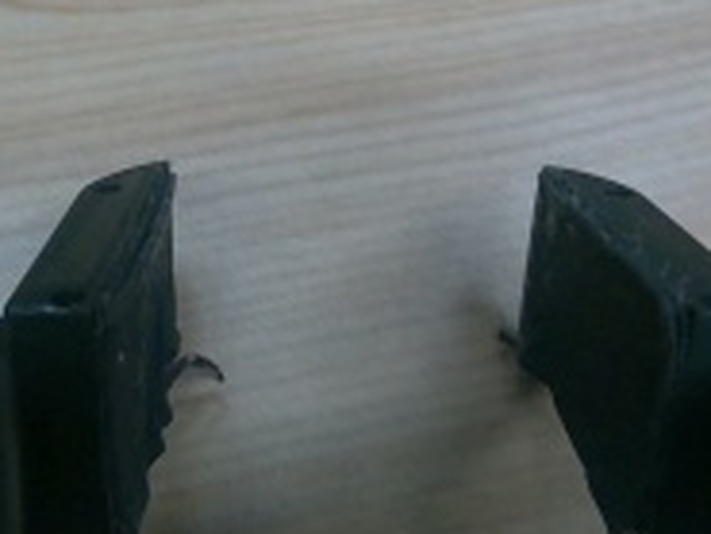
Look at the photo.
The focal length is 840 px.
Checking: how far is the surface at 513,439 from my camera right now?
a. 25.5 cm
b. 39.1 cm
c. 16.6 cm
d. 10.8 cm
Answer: d
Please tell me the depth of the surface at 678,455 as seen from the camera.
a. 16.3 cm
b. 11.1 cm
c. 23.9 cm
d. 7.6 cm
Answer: d
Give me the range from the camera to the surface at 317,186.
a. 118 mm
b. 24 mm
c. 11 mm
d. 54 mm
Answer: a
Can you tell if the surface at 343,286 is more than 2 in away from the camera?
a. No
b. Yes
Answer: b
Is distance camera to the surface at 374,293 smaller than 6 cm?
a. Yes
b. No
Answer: b
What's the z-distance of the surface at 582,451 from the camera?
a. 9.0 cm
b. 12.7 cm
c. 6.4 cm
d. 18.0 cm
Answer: a
